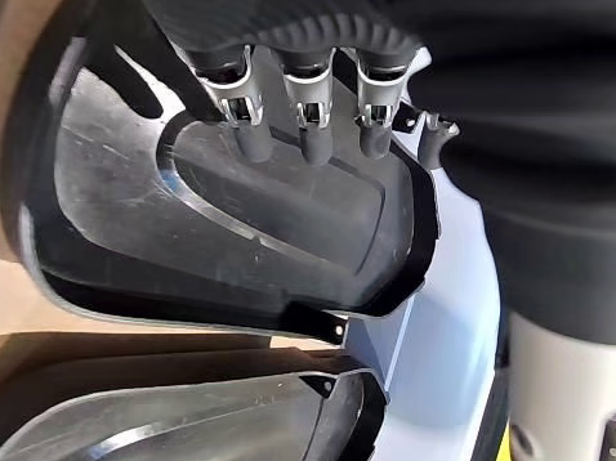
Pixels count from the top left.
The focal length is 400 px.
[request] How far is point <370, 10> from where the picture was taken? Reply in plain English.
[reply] Estimated at 6.7 centimeters.
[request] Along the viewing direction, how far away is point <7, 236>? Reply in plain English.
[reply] 16.7 centimeters from the camera.
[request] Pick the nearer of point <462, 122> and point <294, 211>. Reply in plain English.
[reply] Point <462, 122> is closer.
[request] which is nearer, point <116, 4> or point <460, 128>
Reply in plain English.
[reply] Point <460, 128> is closer.
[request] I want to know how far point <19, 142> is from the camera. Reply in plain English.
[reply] About 15.2 centimeters from the camera.
